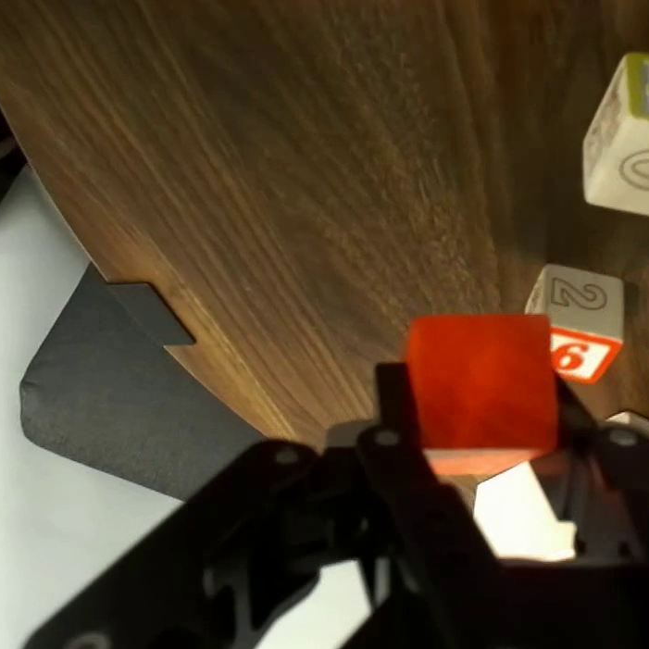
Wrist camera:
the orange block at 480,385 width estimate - 1.2in.
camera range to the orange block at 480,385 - 5.9in.
